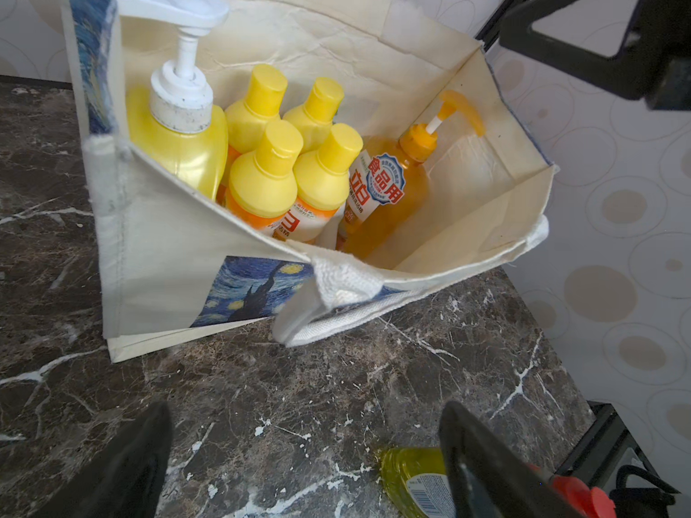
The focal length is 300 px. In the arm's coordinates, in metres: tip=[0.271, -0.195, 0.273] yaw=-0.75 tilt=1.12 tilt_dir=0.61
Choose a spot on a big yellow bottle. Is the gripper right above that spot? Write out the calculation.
Big yellow bottle: at (322, 166)
Going straight down, the gripper lands at: (198, 455)
Gap right in the picture ≈ 0.036 m
Gap up in the picture ≈ 0.173 m
Picture right, in the arm's axes = (cos(yaw), sin(yaw)) = (cos(-0.75), sin(-0.75)) = (0.732, -0.682)
Picture up, in the arm's axes = (-sin(yaw), cos(yaw)) = (0.682, 0.732)
Move = gap right × picture right + gap up × picture up = 0.036 × (0.732, -0.682) + 0.173 × (0.682, 0.732) = (0.144, 0.102) m
New position = tip + move = (0.271, -0.195) + (0.144, 0.102) = (0.415, -0.093) m
Distance to move = √(0.144² + 0.102²) = 0.176 m
Lined up (within 0.02 m)? 0.176 ≥ 0.02, so no
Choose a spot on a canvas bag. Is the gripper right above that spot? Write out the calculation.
Canvas bag: at (196, 275)
Going straight down, the gripper lands at: (198, 455)
Gap right in the picture ≈ -0.040 m
Gap up in the picture ≈ 0.064 m
Picture right, in the arm's axes = (cos(yaw), sin(yaw)) = (cos(-0.75), sin(-0.75)) = (0.732, -0.682)
Picture up, in the arm's axes = (-sin(yaw), cos(yaw)) = (0.682, 0.732)
Move = gap right × picture right + gap up × picture up = -0.040 × (0.732, -0.682) + 0.064 × (0.682, 0.732) = (0.014, 0.074) m
New position = tip + move = (0.271, -0.195) + (0.014, 0.074) = (0.285, -0.121) m
Distance to move = √(0.014² + 0.074²) = 0.075 m
Lined up (within 0.02 m)? 0.075 ≥ 0.02, so no
